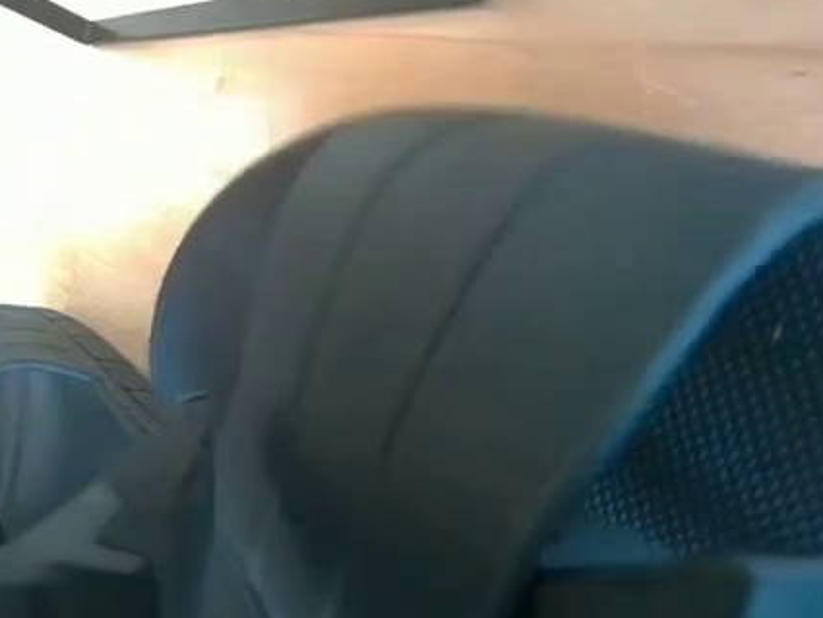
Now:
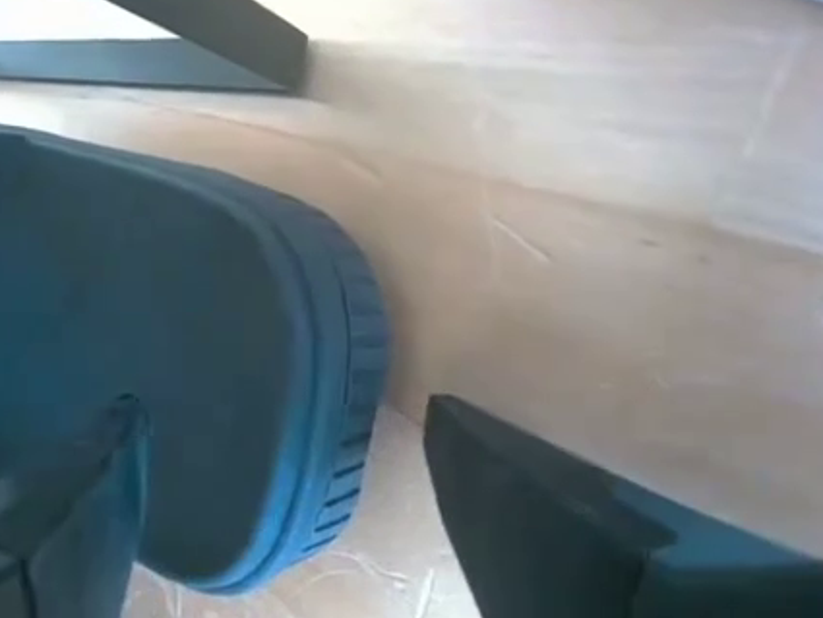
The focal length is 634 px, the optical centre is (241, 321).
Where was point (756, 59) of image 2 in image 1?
out of view
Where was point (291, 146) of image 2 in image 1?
[465, 47]
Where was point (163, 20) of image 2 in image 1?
out of view
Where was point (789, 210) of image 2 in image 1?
out of view
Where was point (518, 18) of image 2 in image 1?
out of view
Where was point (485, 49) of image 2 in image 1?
out of view
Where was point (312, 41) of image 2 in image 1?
out of view
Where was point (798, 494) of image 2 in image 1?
out of view
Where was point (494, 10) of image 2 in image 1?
out of view
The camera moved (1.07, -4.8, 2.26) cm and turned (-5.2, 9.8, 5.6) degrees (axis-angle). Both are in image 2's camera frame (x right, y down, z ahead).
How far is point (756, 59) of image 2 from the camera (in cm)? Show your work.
Match in image 1: out of view, so can't triangulate
Depth ≈ 8.2 cm
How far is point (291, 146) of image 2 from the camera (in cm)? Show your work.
Match in image 1: (465, 47)
Lens distortion: small
With the camera's turn undone = (465, 47) rotated by (5.2, -9.8, -5.6) degrees = (326, -27)
Parallax in y = -27 - 146 = -173 px
Pixels from centre = -27 - 321 = -348 px
Depth = (focal length * move down - pixels from centre * move ahead) / parallax = (634 * (-4.8) - (-348) * 2.26) / (-173) = (-3043.2 - (-786.48)) / (-173) = -2256.72 / (-173) = 13.0 cm
